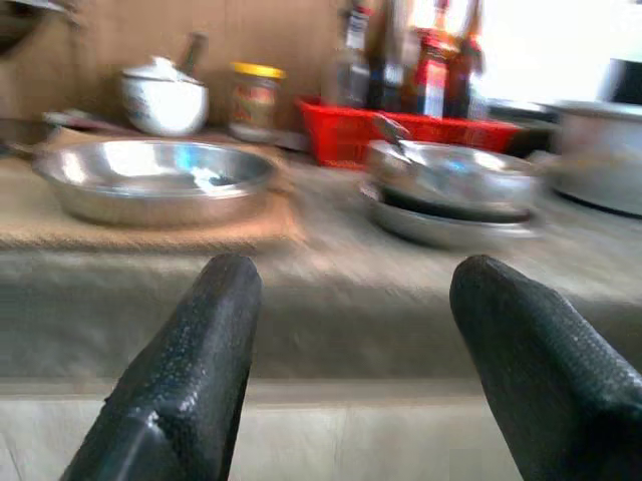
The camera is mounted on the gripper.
Measured from the camera, the spot at (311, 220) is 0.35 m away.
By my estimate, the spot at (553, 87) is 0.85 m from the camera.
The extra depth of the spot at (411, 365) over the spot at (216, 315) is 0.22 m.
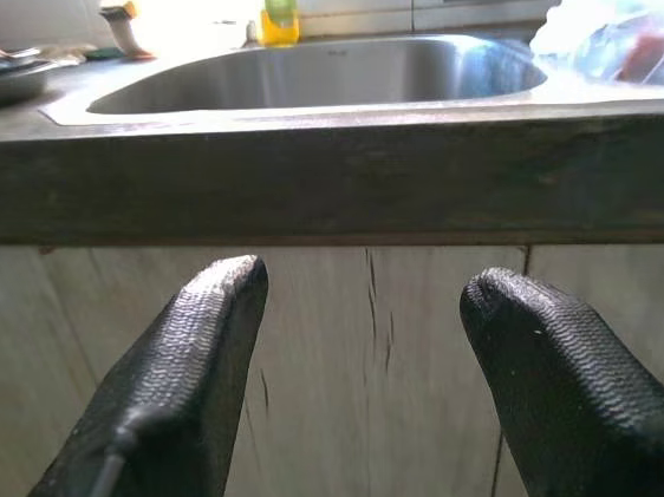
Measured from the camera, the spot at (279, 195) is 0.31 m away.
By my estimate, the spot at (79, 64) is 0.73 m from the camera.
The extra depth of the spot at (342, 53) over the spot at (342, 163) is 0.43 m.
